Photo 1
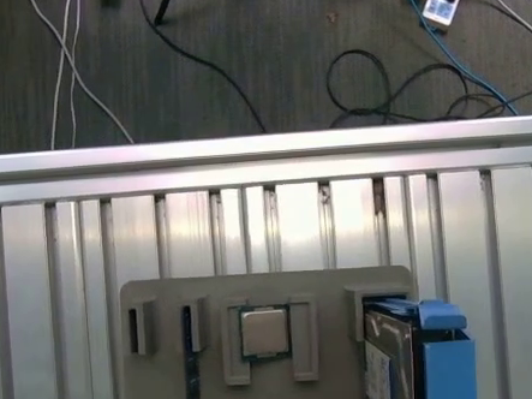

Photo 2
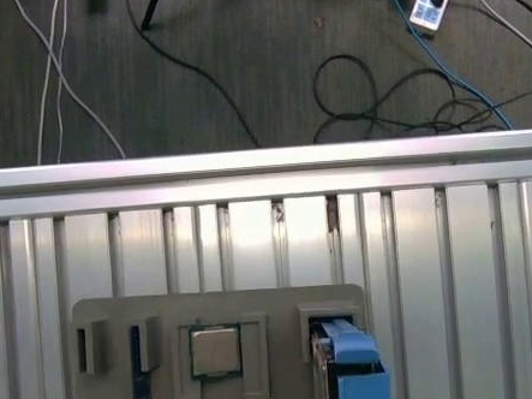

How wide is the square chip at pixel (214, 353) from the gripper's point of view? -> around 3.3 centimeters
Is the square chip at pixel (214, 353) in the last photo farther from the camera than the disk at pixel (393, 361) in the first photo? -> yep
